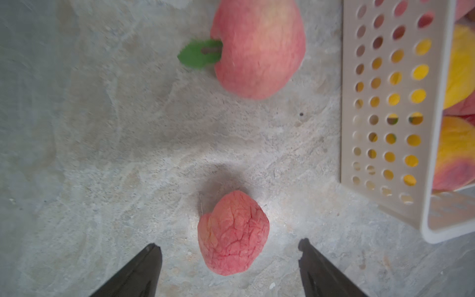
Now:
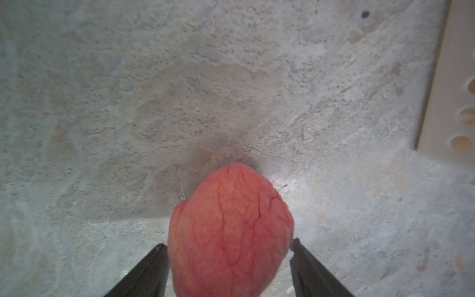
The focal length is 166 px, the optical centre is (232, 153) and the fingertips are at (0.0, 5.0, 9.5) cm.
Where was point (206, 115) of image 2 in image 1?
[219, 163]
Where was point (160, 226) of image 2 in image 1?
[184, 233]
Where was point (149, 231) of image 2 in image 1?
[177, 237]
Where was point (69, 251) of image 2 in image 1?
[120, 253]
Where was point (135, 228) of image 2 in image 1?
[168, 234]
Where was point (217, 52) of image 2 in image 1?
[227, 131]
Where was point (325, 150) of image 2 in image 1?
[288, 183]
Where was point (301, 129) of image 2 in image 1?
[273, 170]
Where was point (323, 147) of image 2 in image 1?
[286, 181]
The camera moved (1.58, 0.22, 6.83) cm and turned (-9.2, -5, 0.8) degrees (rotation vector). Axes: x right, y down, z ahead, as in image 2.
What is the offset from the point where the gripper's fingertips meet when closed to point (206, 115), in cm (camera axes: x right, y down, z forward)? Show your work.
Match in image 1: (219, 163)
Lens distortion: small
Corrected for the turn = (219, 163) rotated by (9.2, 5, -0.8) degrees = (233, 136)
Disparity in x = 233 - 206 = 27 px
Pixels from centre = 233 - 232 = 1 px
Depth = (focal length × move right - pixels from centre × move ahead) / disparity = (166 × 1.58 - 1 × 6.83) / 27 = (262.28 - 6.83) / 27 = 255.45 / 27 = 9.5 cm
Right of the camera ≈ -1.5 cm
Down from the camera ≈ -2.0 cm
Offset = (right, down, depth) - fingertips = (-1.5, -2.0, 9.5) - (0.0, 5.0, 9.5) = (-1.5, -7.0, 0.0) cm
Would closing now pinch that exact spot? no
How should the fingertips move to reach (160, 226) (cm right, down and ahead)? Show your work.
Match in image 1: (184, 233)
Lens distortion: small
Corrected for the turn = (184, 233) rotated by (9.2, 5, -0.8) degrees = (203, 202)
Disparity in x = 203 - 160 = 43 px
Pixels from centre = 203 - 232 = -29 px
Depth = (focal length × move right - pixels from centre × move ahead) / disparity = (166 × 1.58 - (-29) × 6.83) / 43 = (262.28 - (-198.07)) / 43 = 460.35 / 43 = 10.7 cm
Right of the camera ≈ -4.6 cm
Down from the camera ≈ 4.4 cm
Offset = (right, down, depth) - fingertips = (-4.6, 4.4, 10.7) - (0.0, 5.0, 9.5) = (-4.6, -0.6, 1.2) cm
Would closing now pinch that exact spot? maybe
